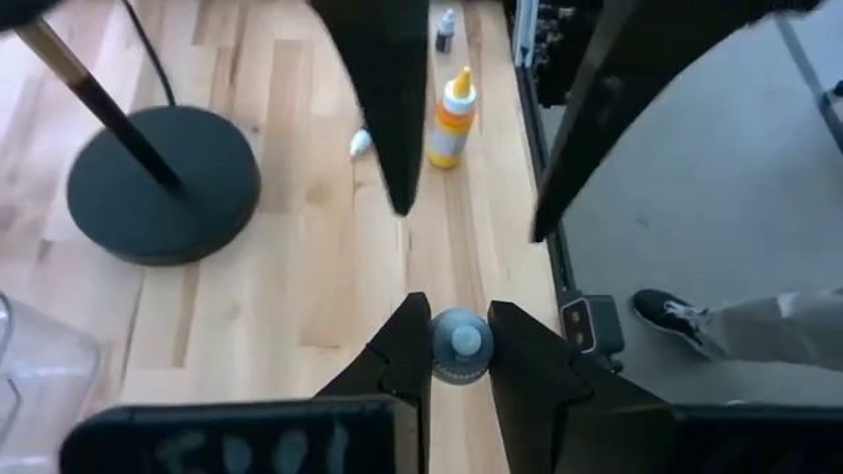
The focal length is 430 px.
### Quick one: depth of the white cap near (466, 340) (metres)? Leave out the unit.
0.090

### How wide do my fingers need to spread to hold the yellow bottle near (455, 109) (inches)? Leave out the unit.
1.3

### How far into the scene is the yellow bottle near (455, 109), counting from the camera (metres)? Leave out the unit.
0.359

